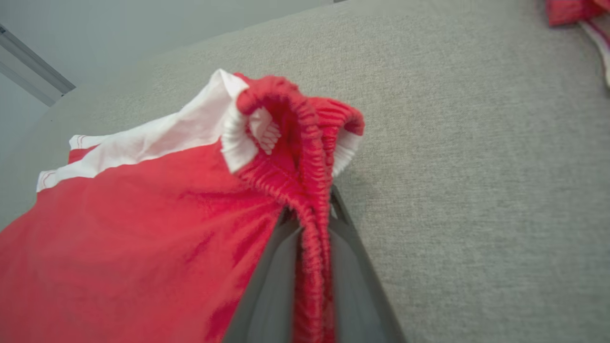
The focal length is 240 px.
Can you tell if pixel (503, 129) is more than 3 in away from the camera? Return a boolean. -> True
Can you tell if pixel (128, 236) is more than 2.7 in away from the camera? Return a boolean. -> True
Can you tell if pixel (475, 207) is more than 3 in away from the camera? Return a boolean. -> True
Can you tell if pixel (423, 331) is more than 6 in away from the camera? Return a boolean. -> False
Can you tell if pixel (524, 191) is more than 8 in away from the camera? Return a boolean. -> False
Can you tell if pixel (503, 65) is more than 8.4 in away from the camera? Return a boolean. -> False
